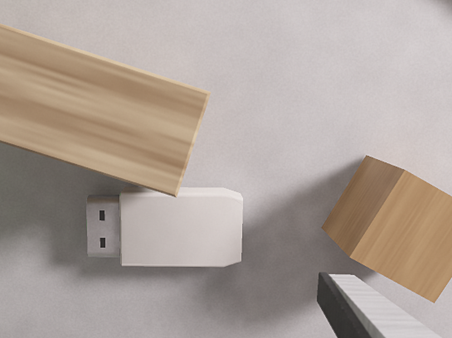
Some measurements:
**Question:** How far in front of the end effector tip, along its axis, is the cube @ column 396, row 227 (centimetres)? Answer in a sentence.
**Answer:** Depth-wise, along the approach, the cube @ column 396, row 227 lies in front of the fingers by 2.3cm.

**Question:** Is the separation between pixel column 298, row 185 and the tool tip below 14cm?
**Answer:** Yes

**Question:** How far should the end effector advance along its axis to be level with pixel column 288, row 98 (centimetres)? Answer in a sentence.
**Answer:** Along the tool axis, pixel column 288, row 98 sits beyond the tool tip by 5.4cm.

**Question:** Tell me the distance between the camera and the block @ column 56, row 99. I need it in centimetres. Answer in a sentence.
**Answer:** The picture puts the block @ column 56, row 99 at a depth of 13.0cm.

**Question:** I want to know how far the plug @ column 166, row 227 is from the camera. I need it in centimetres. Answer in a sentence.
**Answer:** The plug @ column 166, row 227 is at a depth of 16.5cm.

